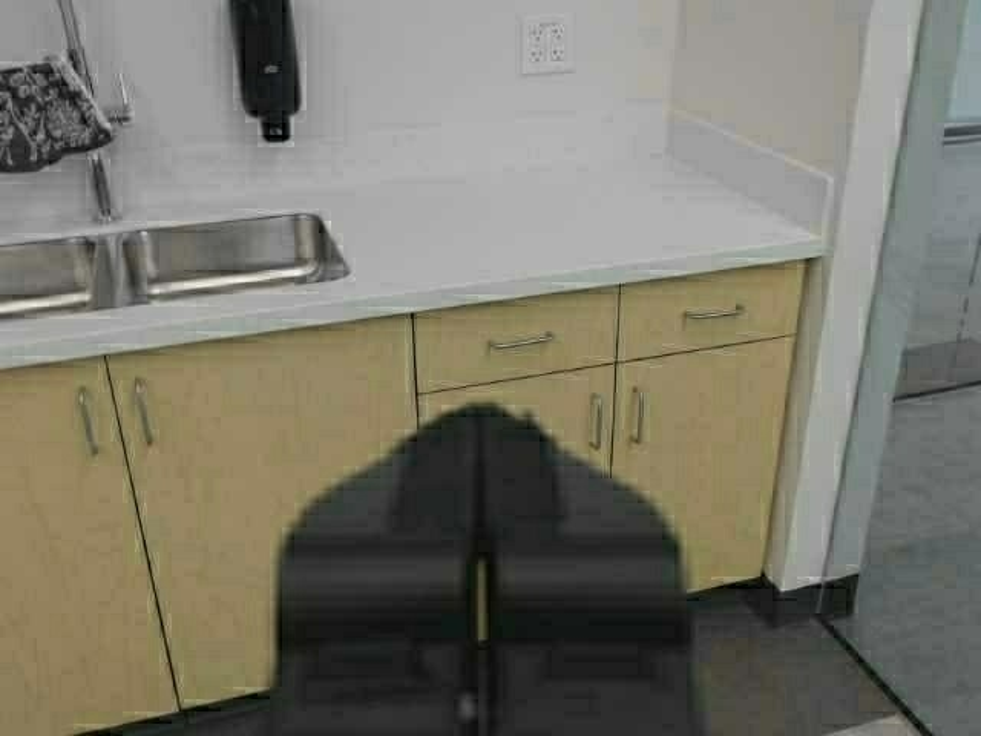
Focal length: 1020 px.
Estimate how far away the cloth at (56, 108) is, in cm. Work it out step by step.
True size ≈ 16.2 cm
Edge pixels: (56, 55), (56, 161)
Apparent size = 161 − 55 = 106 px
Distance from the camera = focal length × true size / apparent size = 1020 × 16.2 / 106 = 155.9 cm
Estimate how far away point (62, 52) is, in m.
1.67
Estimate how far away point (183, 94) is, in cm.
174.5
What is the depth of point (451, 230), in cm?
166.4
